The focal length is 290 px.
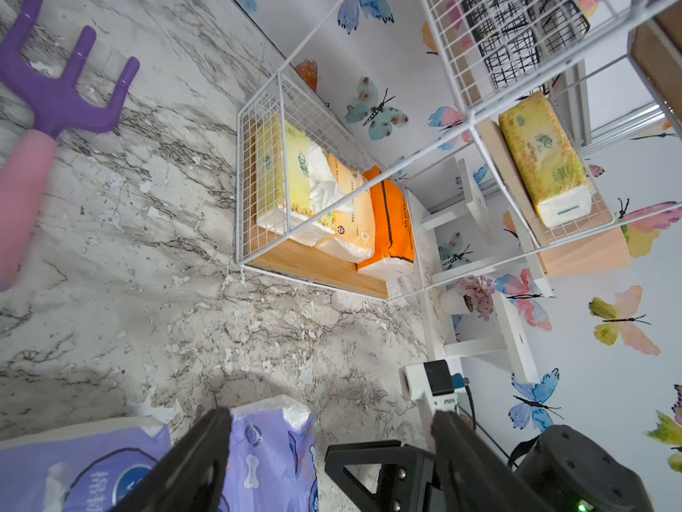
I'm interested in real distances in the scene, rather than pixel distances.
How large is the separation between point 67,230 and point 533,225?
42.0 centimetres

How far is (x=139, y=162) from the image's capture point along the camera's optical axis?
250 millimetres

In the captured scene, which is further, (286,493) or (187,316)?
(187,316)

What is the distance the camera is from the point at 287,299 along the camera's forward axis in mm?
339

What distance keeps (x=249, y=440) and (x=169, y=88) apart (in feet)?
1.07

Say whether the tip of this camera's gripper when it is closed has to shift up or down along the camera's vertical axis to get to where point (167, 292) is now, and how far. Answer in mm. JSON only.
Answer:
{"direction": "up", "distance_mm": 23}

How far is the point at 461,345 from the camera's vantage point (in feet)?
2.06

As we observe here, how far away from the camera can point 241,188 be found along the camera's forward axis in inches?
12.93

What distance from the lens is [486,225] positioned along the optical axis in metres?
0.69

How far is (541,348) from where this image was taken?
2.100 feet

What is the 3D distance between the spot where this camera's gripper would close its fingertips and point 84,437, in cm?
13.4

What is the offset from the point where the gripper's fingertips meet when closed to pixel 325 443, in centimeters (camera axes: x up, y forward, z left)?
(-14.5, 22.4, 1.4)

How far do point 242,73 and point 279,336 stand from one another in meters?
0.34

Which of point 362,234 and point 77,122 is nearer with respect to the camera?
point 77,122

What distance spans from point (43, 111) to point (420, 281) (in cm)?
62.1

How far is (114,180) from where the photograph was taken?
229 mm

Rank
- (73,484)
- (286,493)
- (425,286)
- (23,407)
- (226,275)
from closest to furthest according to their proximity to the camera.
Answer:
(73,484)
(23,407)
(286,493)
(226,275)
(425,286)

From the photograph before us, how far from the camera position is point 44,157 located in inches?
7.24

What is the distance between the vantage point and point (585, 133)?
0.66m

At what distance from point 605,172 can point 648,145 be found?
0.08 m

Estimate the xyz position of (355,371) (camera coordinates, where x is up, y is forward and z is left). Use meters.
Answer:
(-0.151, 0.397, -0.019)

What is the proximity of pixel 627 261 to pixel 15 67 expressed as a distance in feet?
2.65

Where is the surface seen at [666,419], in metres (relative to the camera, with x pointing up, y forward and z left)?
(-0.260, 0.502, -0.552)

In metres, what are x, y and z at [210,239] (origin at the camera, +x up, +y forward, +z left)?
(0.015, 0.282, 0.131)

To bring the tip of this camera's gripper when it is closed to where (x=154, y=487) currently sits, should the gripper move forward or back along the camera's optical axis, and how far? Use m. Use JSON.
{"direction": "back", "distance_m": 0.034}

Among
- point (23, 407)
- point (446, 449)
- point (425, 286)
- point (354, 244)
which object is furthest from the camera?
point (425, 286)
